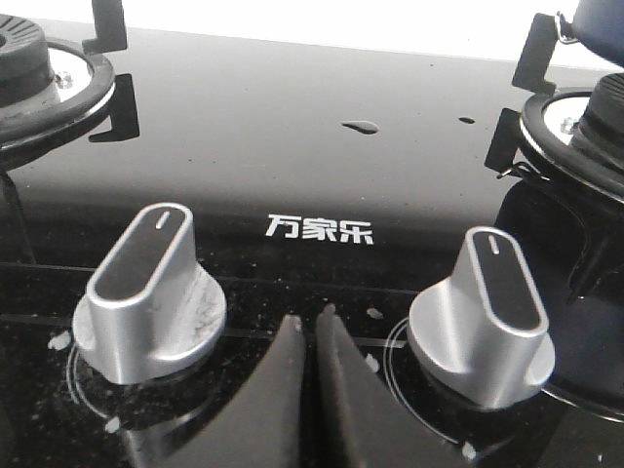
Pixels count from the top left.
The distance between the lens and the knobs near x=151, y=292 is 4.8 inches.
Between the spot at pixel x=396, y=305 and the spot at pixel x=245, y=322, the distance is 2.2 inches.
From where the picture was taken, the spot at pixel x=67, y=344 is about 6.1 inches away.
